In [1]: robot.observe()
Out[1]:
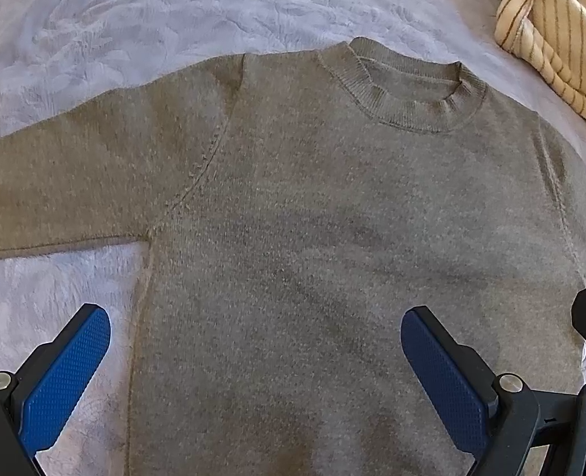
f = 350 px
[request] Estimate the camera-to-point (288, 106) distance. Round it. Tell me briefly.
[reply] Somewhere near 29 centimeters.
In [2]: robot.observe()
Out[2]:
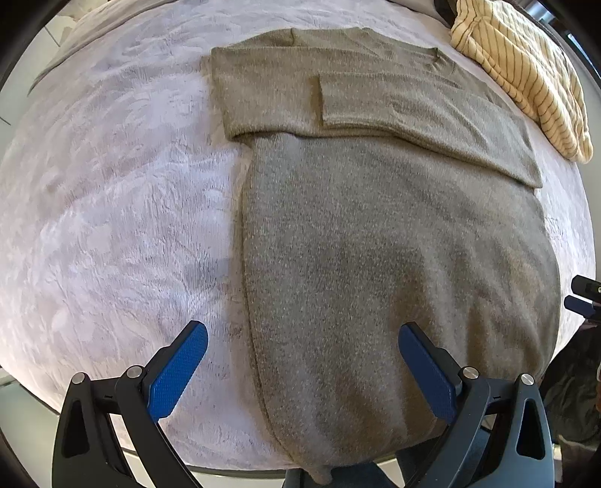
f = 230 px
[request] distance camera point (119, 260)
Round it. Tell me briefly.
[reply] Its depth is about 16 centimeters.
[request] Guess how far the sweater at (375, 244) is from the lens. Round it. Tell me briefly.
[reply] Close to 18 centimeters.
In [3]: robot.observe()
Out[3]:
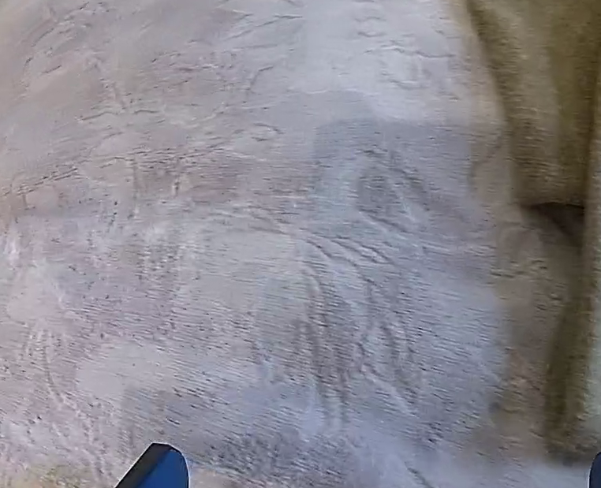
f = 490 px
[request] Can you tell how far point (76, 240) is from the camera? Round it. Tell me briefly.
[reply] About 17 centimeters from the camera.
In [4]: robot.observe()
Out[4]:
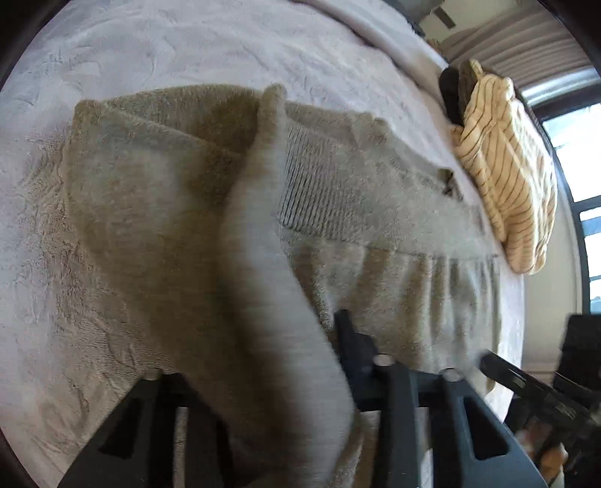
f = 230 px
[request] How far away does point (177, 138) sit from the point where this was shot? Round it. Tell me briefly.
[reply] Point (177, 138) sits about 9 centimeters away.
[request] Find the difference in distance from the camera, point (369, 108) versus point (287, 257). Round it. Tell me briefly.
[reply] Estimated 8 centimeters.
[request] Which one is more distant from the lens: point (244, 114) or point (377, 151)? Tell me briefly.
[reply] The farther one is point (377, 151).
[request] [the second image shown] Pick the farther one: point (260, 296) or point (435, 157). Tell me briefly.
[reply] Point (435, 157), I'd say.
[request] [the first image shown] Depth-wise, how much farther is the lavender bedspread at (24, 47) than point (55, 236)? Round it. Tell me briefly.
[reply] 4 centimeters more distance.
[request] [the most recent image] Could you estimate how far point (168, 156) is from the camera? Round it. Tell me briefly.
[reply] Approximately 9 centimeters.
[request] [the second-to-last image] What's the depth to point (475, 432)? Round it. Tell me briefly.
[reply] That's 14 centimeters.
